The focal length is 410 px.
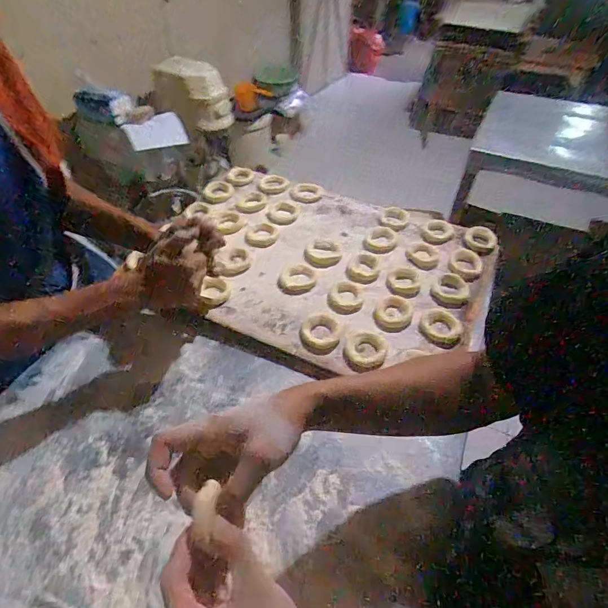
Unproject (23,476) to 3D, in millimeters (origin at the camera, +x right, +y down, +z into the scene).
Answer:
(-366, 226, 531)

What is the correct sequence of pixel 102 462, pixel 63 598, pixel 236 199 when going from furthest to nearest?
pixel 236 199, pixel 102 462, pixel 63 598

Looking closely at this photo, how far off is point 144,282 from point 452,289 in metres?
0.53

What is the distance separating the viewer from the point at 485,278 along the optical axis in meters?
0.73

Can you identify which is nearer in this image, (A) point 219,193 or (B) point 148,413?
(B) point 148,413

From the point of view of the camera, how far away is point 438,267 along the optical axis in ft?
2.50

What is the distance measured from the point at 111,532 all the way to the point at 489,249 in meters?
0.77

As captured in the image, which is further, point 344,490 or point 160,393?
point 160,393

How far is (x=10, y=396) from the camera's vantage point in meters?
0.61

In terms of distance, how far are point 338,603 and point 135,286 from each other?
53.1 cm

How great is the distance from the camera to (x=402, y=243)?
32.13 inches

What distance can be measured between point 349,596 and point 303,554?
6.5 centimetres

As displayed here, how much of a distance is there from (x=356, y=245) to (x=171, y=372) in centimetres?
41.9

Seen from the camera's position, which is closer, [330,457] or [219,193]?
[330,457]

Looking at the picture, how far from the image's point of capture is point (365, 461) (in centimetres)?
53.9

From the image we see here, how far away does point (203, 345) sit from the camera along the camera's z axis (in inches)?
26.24

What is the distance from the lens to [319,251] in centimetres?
79.6

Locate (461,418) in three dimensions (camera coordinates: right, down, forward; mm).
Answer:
(176, 128, 453)

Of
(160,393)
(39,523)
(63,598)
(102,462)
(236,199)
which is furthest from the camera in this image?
(236,199)

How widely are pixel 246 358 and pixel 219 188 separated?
1.531 feet

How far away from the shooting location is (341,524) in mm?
497

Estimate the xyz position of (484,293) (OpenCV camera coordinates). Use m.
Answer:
(0.314, -0.019, 0.709)

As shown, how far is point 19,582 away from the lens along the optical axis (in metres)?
0.46
